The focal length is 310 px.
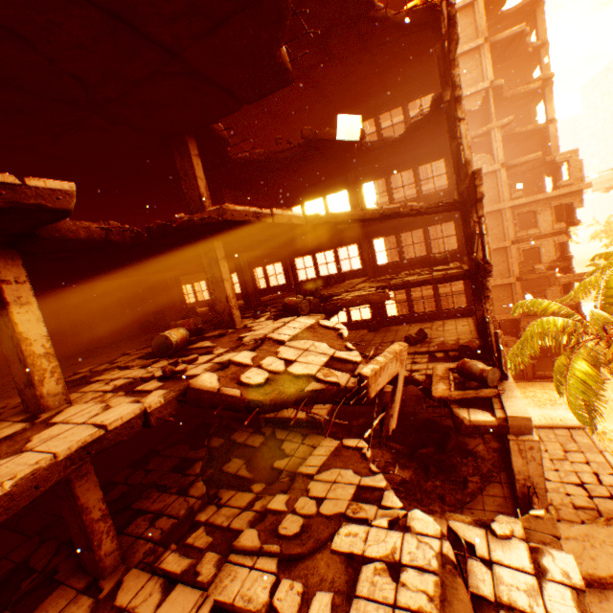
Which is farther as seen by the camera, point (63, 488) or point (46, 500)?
point (46, 500)

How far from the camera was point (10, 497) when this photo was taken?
116 inches

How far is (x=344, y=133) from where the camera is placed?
15.6 ft

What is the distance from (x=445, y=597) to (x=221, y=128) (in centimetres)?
1144

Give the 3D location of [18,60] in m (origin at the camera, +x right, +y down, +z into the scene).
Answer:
(-4.67, -3.98, 4.97)

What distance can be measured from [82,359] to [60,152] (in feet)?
20.5

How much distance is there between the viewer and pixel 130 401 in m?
4.66

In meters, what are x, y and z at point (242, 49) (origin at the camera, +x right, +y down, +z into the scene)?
(-1.22, -4.92, 5.86)

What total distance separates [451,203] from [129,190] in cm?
1177

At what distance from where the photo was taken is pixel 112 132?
7.72 m

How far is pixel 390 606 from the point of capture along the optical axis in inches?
156

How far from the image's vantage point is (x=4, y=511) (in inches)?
114

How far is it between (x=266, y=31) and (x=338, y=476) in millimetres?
9101

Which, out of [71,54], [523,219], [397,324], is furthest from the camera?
[523,219]

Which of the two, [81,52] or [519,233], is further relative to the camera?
[519,233]

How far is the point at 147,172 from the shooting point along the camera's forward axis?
427 inches

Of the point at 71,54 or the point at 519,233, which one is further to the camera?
the point at 519,233

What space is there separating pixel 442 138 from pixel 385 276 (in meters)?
6.82

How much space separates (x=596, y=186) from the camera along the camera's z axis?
66625mm

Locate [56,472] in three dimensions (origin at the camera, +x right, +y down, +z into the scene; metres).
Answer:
(-2.68, 1.78, 3.29)

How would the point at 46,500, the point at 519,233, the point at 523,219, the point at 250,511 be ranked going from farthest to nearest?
the point at 523,219, the point at 519,233, the point at 46,500, the point at 250,511

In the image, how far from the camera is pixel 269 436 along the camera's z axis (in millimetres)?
9469

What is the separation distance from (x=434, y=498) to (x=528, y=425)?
355cm
